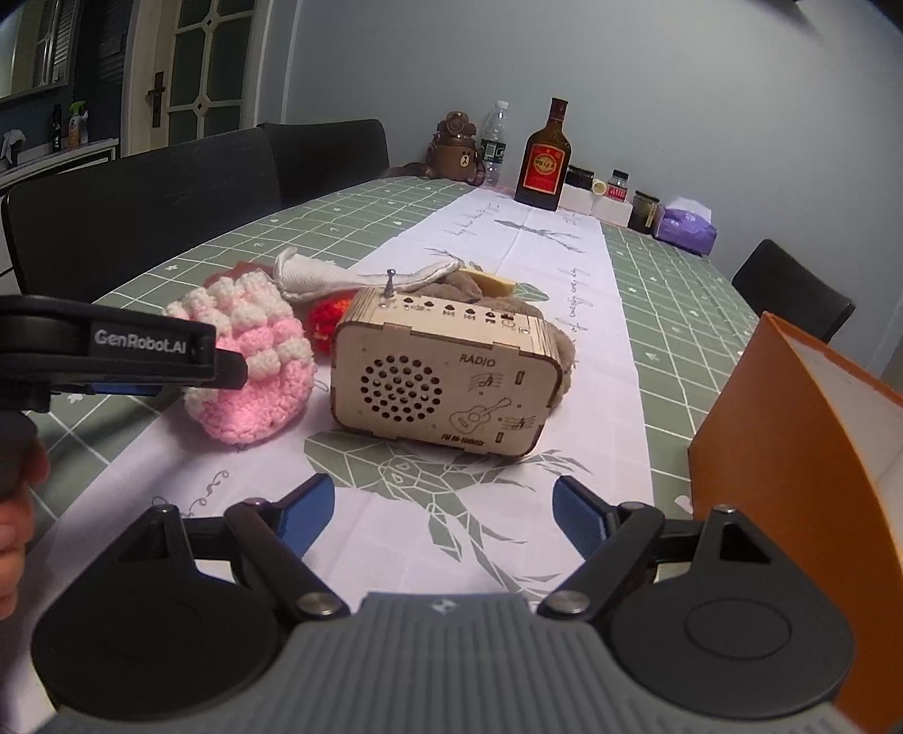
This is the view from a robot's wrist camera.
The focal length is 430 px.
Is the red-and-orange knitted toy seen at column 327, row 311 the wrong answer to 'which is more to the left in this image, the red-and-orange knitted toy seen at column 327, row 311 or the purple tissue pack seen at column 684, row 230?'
no
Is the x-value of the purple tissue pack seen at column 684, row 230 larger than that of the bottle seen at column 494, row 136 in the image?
yes
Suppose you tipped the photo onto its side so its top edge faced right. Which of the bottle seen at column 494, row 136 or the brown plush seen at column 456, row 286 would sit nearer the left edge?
the brown plush
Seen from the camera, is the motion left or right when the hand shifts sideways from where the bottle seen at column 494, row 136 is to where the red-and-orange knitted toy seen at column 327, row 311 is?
left
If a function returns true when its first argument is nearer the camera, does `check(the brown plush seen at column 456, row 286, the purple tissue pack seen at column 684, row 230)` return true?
yes
